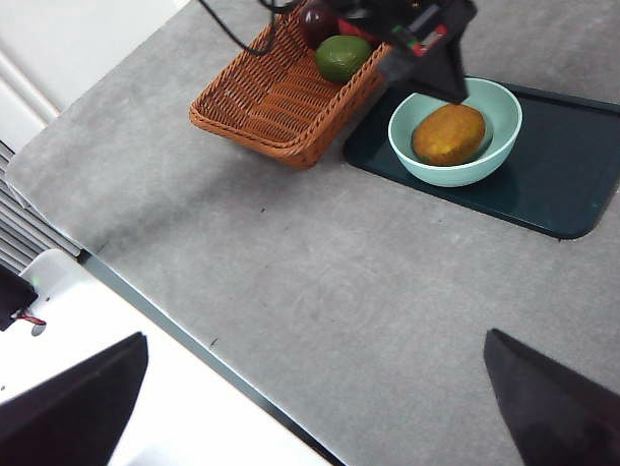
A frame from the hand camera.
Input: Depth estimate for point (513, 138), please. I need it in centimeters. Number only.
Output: 39.7
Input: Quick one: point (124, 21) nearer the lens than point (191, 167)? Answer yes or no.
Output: no
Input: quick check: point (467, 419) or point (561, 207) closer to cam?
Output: point (467, 419)
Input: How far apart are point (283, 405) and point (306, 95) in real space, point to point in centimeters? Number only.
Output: 39.1
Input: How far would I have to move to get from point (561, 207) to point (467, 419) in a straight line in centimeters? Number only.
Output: 20.6
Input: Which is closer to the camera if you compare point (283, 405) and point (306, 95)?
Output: point (283, 405)
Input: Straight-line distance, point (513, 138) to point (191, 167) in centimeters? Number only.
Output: 39.2
